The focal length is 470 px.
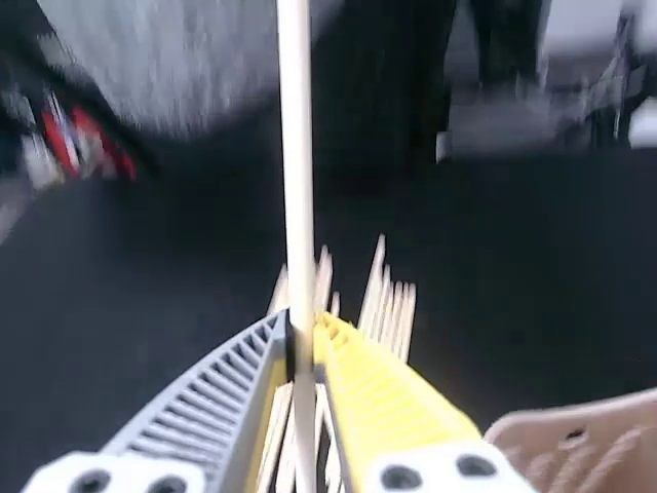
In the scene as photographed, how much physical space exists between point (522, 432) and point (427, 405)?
0.095m

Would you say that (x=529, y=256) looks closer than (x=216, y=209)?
Yes

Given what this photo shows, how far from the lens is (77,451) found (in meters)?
0.351

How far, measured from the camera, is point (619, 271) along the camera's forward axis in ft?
1.214

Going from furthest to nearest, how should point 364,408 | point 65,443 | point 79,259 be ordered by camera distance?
point 79,259
point 65,443
point 364,408

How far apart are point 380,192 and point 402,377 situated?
0.384 meters

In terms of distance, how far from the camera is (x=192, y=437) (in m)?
0.083

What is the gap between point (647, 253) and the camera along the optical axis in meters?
0.376

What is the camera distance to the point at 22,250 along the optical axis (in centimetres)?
51.3

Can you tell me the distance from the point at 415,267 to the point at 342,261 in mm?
65

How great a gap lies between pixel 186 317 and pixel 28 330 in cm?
15.6

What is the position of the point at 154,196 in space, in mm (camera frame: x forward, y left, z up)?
(533, 185, 50)

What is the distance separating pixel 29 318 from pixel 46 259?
7.5 cm

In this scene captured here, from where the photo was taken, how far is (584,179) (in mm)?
437

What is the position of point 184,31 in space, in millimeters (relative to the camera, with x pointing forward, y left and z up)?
(267, 76, 119)

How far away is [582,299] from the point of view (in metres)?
0.360

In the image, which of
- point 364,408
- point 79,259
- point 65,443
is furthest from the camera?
point 79,259

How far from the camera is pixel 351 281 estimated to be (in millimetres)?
407

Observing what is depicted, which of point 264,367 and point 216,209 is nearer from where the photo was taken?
point 264,367

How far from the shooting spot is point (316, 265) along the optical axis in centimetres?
42.7

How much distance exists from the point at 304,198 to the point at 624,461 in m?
0.169

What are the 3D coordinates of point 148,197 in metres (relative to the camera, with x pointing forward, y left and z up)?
(0.534, 0.193, 0.049)

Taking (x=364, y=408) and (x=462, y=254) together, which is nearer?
(x=364, y=408)
